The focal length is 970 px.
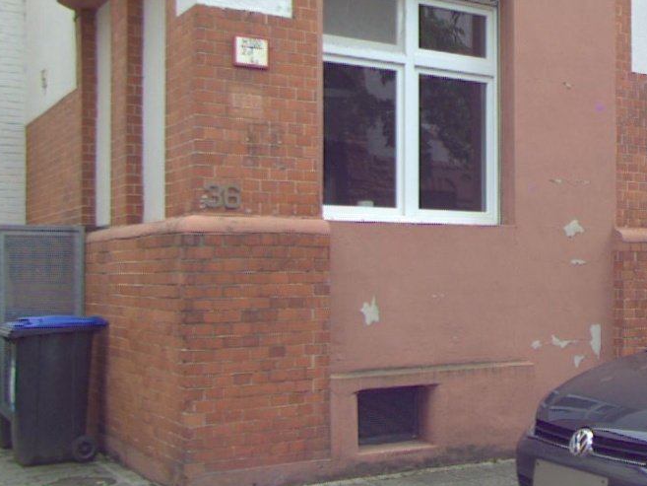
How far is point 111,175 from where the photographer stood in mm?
7855

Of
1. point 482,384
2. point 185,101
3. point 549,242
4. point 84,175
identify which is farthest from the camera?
point 84,175

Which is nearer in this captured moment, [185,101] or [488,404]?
[185,101]

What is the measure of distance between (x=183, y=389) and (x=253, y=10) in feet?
7.86

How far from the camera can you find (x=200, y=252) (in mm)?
6254

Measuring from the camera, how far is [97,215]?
877 cm

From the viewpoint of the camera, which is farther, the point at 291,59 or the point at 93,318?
the point at 93,318

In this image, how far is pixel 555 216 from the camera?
7.59 meters

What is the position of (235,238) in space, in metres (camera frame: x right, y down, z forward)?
(-0.54, -0.03, 6.32)

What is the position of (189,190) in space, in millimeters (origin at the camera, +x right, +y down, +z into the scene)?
(-823, -315, 6286)

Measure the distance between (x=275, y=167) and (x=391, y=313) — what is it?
1.31 metres

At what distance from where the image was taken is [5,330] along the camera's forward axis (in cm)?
752

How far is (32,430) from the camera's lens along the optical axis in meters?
7.56

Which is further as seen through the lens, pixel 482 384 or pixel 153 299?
pixel 482 384

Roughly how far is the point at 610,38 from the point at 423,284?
272 centimetres

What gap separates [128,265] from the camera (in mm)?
7020

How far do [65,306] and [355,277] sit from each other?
249 centimetres

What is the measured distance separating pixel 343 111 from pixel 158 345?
21.5ft

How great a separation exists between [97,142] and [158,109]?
2.17m

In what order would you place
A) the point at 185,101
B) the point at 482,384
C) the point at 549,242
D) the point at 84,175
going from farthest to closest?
the point at 84,175
the point at 549,242
the point at 482,384
the point at 185,101

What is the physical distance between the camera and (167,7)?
21.9 feet

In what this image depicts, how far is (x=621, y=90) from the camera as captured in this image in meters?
7.98

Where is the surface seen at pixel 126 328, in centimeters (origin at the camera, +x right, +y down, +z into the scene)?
(-136, 58, 706)
